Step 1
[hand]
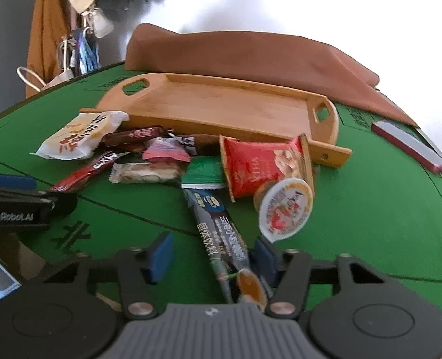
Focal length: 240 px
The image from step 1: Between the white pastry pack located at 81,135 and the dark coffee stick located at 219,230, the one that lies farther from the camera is the white pastry pack.
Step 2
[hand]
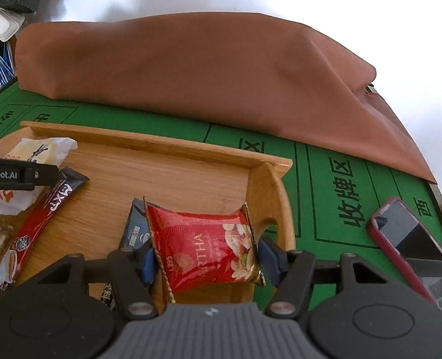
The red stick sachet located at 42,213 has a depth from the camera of 175 mm.
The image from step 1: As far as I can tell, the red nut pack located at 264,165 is 204 mm from the camera.
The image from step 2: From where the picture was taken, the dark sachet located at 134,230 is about 176 mm away.
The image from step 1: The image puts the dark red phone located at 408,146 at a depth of 330 mm.
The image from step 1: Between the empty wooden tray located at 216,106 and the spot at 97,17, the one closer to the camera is the empty wooden tray located at 216,106.
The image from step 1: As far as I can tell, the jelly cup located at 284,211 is 175 mm from the camera.
